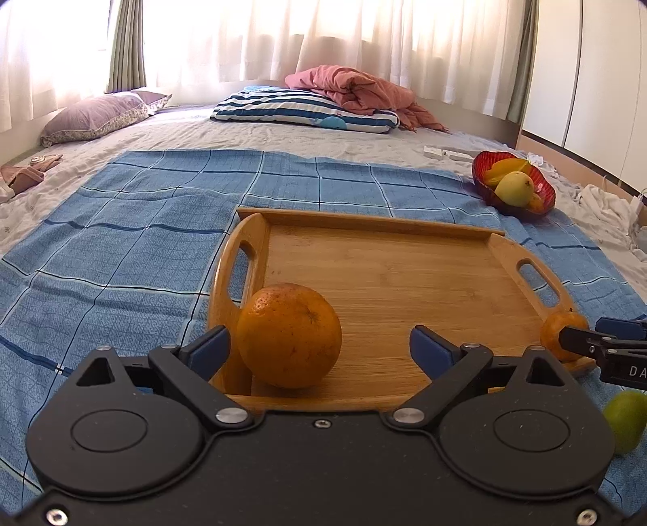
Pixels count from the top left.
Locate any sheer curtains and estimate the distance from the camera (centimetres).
(323, 41), 127.6cm
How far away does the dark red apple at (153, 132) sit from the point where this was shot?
not visible
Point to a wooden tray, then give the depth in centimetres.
(404, 275), 30.6cm
